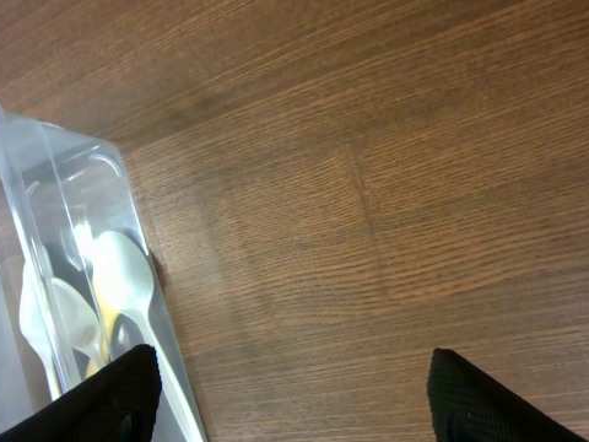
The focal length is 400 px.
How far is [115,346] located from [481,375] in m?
0.28

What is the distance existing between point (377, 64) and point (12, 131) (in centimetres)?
21.0

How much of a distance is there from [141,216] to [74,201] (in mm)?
60

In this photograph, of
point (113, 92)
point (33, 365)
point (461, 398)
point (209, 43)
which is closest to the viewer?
point (461, 398)

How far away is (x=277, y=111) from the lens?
25.0 centimetres

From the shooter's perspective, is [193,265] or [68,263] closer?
[193,265]

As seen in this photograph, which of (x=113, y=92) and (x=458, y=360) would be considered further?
(x=113, y=92)

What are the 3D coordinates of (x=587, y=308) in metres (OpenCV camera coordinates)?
(0.151, 0.045, 0.205)

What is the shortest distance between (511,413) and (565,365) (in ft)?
0.61

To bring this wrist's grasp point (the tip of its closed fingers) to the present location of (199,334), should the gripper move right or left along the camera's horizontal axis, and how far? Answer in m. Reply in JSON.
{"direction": "left", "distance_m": 0.065}

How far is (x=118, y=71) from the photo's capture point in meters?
0.28

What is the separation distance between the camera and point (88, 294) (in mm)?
290

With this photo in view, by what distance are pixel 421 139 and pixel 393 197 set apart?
0.118 feet

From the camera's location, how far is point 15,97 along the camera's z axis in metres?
0.32

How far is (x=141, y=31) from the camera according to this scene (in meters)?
0.28

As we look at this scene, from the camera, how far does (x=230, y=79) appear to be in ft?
0.85

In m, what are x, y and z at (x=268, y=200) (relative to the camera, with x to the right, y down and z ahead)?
(-0.017, -0.013, 0.255)

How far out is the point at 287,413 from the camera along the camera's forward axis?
25.9 centimetres

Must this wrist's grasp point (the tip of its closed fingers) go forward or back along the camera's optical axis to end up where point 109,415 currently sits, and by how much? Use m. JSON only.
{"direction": "back", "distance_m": 0.024}

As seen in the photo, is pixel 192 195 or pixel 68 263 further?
pixel 68 263

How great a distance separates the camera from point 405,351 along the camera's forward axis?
0.768ft

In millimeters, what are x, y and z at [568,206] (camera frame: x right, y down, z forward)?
(142, -7, 205)

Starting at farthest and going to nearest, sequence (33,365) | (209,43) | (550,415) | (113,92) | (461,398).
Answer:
(33,365) → (113,92) → (209,43) → (550,415) → (461,398)

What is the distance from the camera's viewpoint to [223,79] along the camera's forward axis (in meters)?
0.26

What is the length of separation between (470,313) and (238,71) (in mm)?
203

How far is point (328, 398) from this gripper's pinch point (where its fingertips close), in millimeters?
175

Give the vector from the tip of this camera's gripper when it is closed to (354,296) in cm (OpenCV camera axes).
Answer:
(3.6, 1.1, 14.7)
